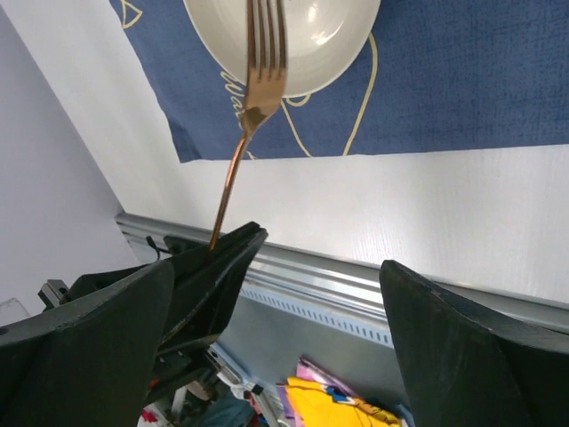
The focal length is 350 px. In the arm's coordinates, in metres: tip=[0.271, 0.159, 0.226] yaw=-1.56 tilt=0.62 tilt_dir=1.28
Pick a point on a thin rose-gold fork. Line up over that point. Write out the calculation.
Thin rose-gold fork: pixel (265, 68)
Where the gripper would land: (422, 105)
Offset right in the image ≈ -0.053 m
Offset up in the image ≈ 0.055 m
Image right, in the arm's axes = (cos(yaw), sin(yaw)) = (cos(-1.56), sin(-1.56)) = (0.011, -1.000)
Image up, in the arm's axes = (-sin(yaw), cos(yaw)) = (1.000, 0.011)
Move = offset right × image right + offset up × image up = -0.053 × (0.011, -1.000) + 0.055 × (1.000, 0.011) = (0.054, 0.054) m
Target = tip + move = (0.271, 0.159) + (0.054, 0.054) = (0.325, 0.213) m
Length of the move = √(0.054² + 0.054²) = 0.076 m
Lined up already (within 0.02 m)? 0.076 ≥ 0.02, so no
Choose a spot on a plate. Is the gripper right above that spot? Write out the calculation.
Plate: pixel (326, 30)
Where the gripper would land: (422, 105)
Offset right in the image ≈ -0.091 m
Offset up in the image ≈ 0.045 m
Image right, in the arm's axes = (cos(yaw), sin(yaw)) = (cos(-1.56), sin(-1.56)) = (0.011, -1.000)
Image up, in the arm's axes = (-sin(yaw), cos(yaw)) = (1.000, 0.011)
Move = offset right × image right + offset up × image up = -0.091 × (0.011, -1.000) + 0.045 × (1.000, 0.011) = (0.044, 0.091) m
Target = tip + move = (0.271, 0.159) + (0.044, 0.091) = (0.315, 0.250) m
Length of the move = √(0.044² + 0.091²) = 0.101 m
Lined up (within 0.02 m)? 0.101 ≥ 0.02, so no
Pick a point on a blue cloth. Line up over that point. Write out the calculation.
Blue cloth: pixel (473, 71)
Where the gripper would land: (422, 105)
Offset right in the image ≈ 0.028 m
Offset up in the image ≈ 0.033 m
Image right, in the arm's axes = (cos(yaw), sin(yaw)) = (cos(-1.56), sin(-1.56)) = (0.011, -1.000)
Image up, in the arm's axes = (-sin(yaw), cos(yaw)) = (1.000, 0.011)
Move = offset right × image right + offset up × image up = 0.028 × (0.011, -1.000) + 0.033 × (1.000, 0.011) = (0.033, -0.028) m
Target = tip + move = (0.271, 0.159) + (0.033, -0.028) = (0.304, 0.131) m
Length of the move = √(0.033² + (-0.028)²) = 0.043 m
Lined up already (within 0.02 m)? 0.043 ≥ 0.02, so no
